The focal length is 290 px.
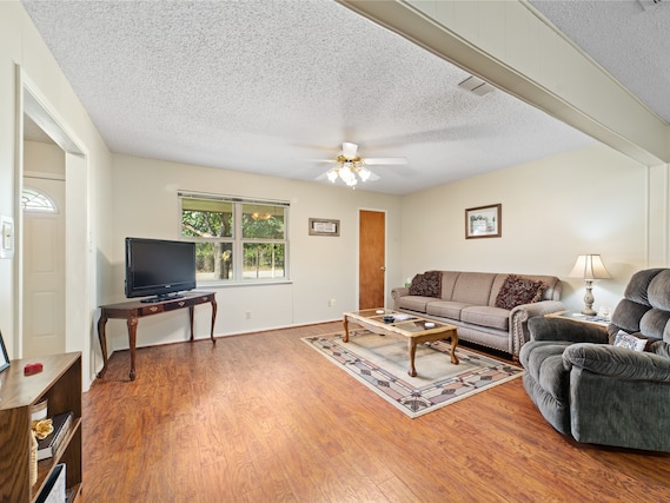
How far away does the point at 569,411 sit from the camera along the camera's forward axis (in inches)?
70.3

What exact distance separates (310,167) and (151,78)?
222cm

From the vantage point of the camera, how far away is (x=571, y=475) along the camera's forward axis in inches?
60.3

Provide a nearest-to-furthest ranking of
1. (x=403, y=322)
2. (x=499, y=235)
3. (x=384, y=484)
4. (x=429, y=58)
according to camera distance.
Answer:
(x=384, y=484), (x=429, y=58), (x=403, y=322), (x=499, y=235)

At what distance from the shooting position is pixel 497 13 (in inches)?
51.4

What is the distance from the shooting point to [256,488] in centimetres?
153

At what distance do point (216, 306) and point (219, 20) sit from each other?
3264 millimetres

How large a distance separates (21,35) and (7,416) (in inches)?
70.6

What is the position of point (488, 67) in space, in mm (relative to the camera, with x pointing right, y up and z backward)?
(711, 850, -1315)

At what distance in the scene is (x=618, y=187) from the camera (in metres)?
3.05

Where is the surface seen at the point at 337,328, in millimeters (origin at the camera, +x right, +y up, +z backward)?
(53, -1247, -4740)

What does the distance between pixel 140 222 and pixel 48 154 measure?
1062 millimetres

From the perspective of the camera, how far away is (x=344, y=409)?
2262 millimetres

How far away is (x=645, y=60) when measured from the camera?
6.05 feet

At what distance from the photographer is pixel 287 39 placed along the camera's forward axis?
170 cm

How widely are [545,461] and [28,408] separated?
2390 millimetres

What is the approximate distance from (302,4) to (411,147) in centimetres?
215

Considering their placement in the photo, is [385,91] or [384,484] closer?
[384,484]

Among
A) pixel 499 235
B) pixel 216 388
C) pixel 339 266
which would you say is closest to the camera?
pixel 216 388

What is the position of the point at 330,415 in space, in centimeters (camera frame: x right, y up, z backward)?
(-3, -123, -219)

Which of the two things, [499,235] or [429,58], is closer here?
[429,58]

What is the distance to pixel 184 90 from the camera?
7.45ft

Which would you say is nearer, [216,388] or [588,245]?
[216,388]
